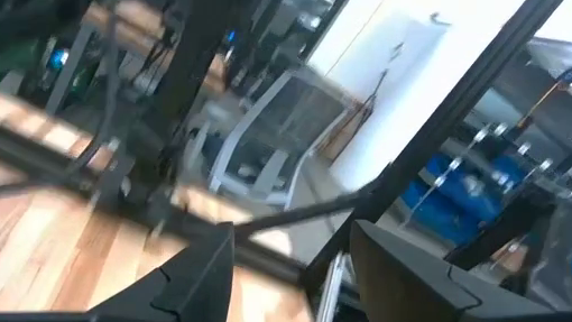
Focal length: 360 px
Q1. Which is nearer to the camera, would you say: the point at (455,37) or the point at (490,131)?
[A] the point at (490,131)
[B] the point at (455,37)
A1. B

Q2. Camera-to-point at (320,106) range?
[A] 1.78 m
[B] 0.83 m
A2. A

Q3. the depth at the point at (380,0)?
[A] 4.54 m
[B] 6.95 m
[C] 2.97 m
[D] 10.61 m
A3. A

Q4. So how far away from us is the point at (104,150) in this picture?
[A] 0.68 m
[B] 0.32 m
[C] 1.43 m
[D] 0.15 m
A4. A

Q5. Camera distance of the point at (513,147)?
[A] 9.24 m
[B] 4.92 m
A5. B

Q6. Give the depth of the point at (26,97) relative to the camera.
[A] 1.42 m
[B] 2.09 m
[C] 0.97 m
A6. B

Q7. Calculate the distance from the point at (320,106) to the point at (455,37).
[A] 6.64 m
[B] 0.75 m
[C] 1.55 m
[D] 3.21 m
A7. D

